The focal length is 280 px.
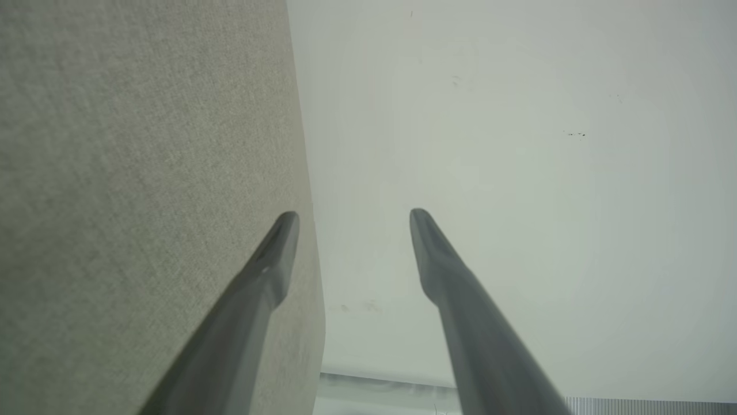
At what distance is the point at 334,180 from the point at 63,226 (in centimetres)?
57.9

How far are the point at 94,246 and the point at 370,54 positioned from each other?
0.51 metres

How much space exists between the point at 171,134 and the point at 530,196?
0.70 m

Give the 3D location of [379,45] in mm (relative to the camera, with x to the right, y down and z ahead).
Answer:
(24, -282, 508)

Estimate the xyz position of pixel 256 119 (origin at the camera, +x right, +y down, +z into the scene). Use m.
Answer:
(-0.093, -0.068, 0.237)

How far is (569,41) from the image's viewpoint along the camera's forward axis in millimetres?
476

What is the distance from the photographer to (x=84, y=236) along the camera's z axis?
0.357 feet

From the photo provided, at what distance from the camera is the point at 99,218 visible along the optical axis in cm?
11.4

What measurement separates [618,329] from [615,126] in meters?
0.75

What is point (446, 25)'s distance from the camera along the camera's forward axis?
0.48 m

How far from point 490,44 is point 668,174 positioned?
1.677 ft

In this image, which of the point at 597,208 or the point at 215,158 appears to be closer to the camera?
the point at 215,158

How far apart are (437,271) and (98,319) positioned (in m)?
0.15

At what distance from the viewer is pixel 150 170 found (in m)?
0.14

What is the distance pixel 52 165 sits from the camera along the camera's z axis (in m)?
0.10

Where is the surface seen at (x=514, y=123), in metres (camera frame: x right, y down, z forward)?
(0.302, -0.154, 0.564)

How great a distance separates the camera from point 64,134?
9.8 centimetres

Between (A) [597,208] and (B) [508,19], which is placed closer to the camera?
(B) [508,19]

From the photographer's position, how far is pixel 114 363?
4.91 inches

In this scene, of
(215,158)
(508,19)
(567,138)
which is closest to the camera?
(215,158)

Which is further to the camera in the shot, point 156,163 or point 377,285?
point 377,285

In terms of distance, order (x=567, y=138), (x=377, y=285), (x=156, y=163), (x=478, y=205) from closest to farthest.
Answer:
(x=156, y=163) → (x=567, y=138) → (x=478, y=205) → (x=377, y=285)

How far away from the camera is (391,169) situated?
2.126 ft
